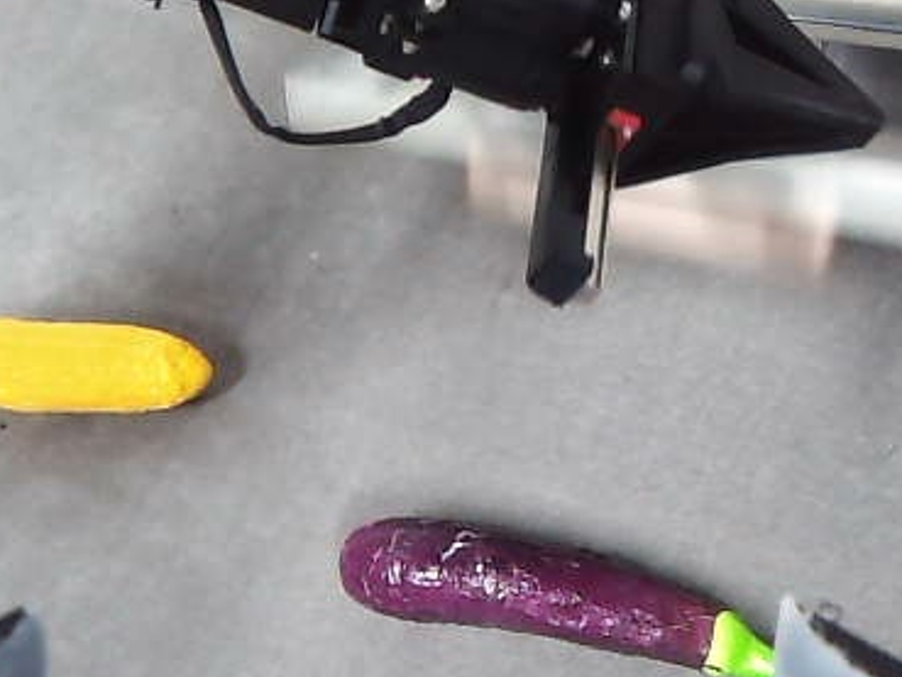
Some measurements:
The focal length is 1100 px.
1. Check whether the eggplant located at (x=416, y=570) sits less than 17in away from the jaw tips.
yep
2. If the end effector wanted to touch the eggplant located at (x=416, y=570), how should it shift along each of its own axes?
left by 0.1in, down by 4.9in and forward by 9.6in
